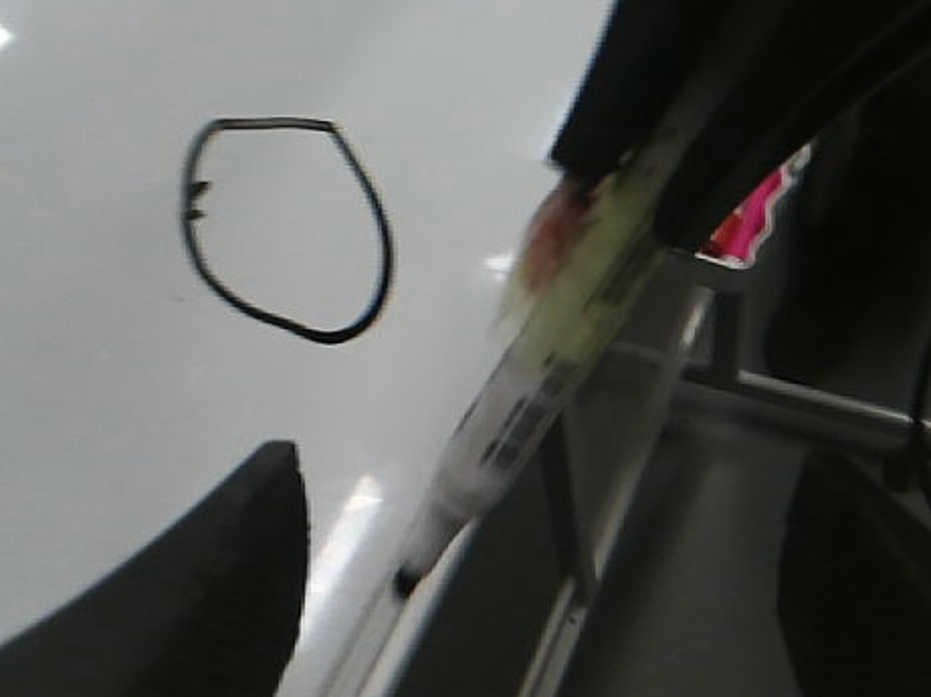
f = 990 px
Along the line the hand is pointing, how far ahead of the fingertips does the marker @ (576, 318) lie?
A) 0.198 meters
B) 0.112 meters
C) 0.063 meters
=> C
